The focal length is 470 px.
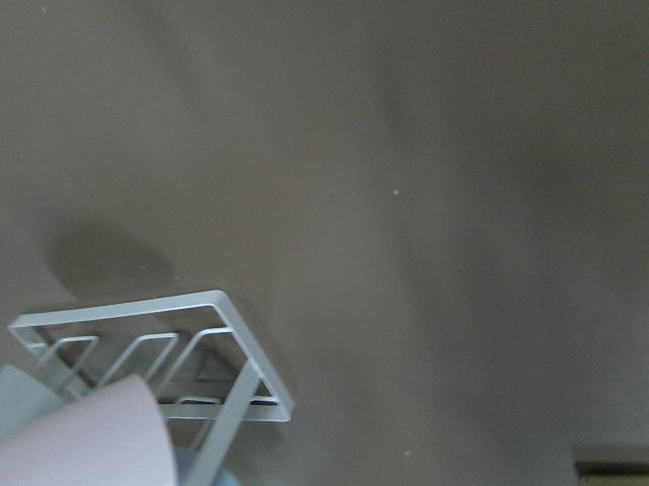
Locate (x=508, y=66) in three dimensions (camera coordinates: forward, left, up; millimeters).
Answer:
(190, -74, 71)

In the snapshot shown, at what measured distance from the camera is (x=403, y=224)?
9.86 inches

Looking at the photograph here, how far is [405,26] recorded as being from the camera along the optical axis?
191mm

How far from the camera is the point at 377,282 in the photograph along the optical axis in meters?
0.281

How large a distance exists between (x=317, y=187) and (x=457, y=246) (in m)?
0.081

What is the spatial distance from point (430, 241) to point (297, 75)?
0.359ft

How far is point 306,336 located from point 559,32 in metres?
0.235

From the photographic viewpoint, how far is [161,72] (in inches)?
9.20

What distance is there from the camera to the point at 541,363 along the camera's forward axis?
286 millimetres

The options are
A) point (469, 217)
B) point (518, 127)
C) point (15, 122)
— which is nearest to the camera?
point (518, 127)

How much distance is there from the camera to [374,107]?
0.215 m

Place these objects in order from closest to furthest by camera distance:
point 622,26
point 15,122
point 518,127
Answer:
1. point 622,26
2. point 518,127
3. point 15,122

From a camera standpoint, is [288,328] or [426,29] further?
[288,328]

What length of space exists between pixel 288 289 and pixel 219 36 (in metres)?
0.156

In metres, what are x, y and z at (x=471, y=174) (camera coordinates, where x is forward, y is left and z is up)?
(0.223, -0.069, 0.032)

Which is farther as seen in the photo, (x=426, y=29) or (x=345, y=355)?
(x=345, y=355)

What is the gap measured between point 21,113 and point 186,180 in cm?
10.6

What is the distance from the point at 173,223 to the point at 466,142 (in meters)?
0.184

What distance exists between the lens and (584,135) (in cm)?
19.8

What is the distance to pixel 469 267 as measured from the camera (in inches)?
10.09

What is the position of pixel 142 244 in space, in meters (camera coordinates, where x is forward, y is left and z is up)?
(0.317, 0.124, -0.002)

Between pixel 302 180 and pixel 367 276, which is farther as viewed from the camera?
pixel 367 276

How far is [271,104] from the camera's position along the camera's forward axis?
228 millimetres
